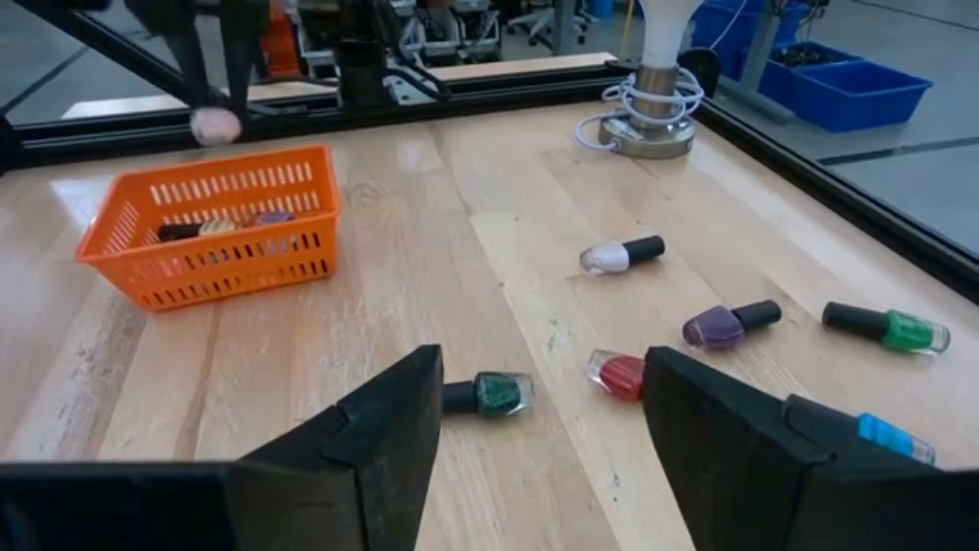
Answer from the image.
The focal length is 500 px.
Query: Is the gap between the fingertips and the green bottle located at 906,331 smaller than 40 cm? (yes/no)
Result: Yes.
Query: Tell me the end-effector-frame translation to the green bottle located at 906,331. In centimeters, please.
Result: right 23.3 / down 7.6 / forward 16.4
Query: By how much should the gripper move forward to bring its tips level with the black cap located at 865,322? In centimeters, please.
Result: 17.3
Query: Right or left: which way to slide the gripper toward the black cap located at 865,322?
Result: right
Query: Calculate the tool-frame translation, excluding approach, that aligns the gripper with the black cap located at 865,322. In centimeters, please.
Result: right 21.6 / down 7.5
